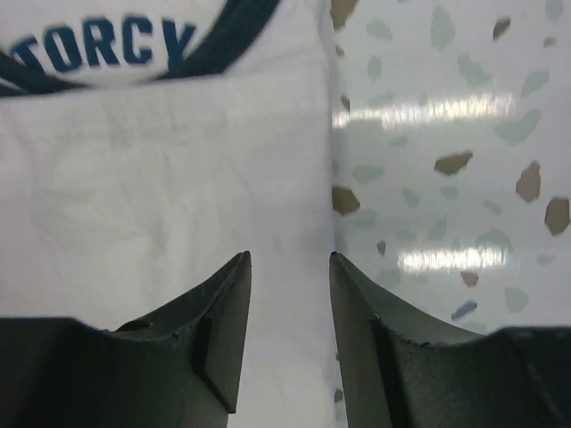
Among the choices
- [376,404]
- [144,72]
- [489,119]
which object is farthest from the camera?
[144,72]

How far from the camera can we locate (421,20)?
0.567 feet

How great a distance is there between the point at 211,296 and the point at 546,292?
0.19 meters

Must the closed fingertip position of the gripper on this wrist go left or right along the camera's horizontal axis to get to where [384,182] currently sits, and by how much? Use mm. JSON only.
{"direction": "right", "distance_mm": 52}

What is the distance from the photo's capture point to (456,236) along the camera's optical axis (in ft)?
0.63

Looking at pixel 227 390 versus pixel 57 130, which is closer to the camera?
pixel 227 390

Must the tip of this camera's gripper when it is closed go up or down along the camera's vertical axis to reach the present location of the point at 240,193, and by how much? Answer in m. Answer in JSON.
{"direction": "up", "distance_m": 0.033}

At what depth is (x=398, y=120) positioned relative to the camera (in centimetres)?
18.5

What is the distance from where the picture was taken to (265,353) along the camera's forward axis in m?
0.23

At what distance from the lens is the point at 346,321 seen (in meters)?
0.10

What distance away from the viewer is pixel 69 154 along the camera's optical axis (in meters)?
0.22

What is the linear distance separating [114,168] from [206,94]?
2.99 inches

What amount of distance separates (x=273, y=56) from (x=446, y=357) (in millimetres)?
180

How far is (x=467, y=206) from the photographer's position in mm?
188

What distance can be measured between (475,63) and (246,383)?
233 mm

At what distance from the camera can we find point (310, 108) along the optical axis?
19.0cm

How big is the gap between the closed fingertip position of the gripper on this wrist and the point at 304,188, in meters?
0.06

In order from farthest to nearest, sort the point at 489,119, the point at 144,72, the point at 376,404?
the point at 144,72, the point at 489,119, the point at 376,404

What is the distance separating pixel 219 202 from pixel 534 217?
0.571ft

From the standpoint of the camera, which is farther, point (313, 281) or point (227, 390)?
point (313, 281)

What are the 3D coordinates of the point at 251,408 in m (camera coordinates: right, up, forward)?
(-0.029, -0.130, 0.239)

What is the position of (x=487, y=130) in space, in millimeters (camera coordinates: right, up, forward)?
(100, 46, 179)

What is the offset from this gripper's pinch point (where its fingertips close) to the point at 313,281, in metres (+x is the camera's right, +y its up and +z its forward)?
(0.014, -0.019, 0.063)

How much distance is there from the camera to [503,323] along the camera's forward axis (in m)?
0.20

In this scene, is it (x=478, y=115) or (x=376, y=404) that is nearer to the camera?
(x=376, y=404)

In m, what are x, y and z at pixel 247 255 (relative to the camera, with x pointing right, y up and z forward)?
(-0.018, -0.014, 0.140)

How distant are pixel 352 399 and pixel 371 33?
0.551 feet
